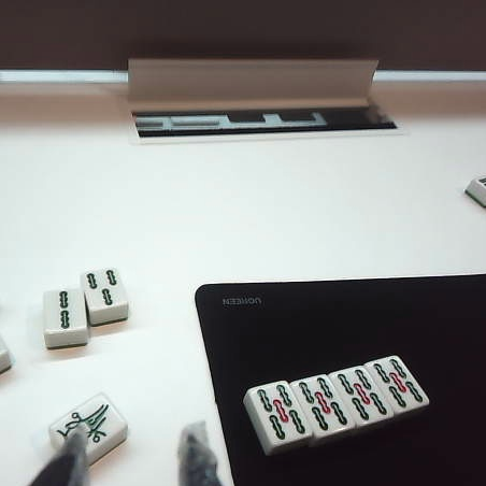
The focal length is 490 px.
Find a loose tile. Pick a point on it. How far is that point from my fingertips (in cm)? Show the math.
Where the fingertips would meet: at (132, 455), depth ~ 9.5 cm
Loose tile: at (90, 425), depth ~ 32.8 cm
Ahead = object depth - fingertip depth = 32.8 - 9.5 = 23.3 cm
Right of the fingertips ~ -5.1 cm
Down from the fingertips ~ 7.3 cm
Distance = sqrt(ahead**2 + right**2 + down**2) = sqrt(23.3**2 + (-5.1)**2 + 7.3**2) = 24.9 cm
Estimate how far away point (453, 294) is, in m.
0.480
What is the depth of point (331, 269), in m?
0.489
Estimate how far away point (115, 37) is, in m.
0.641
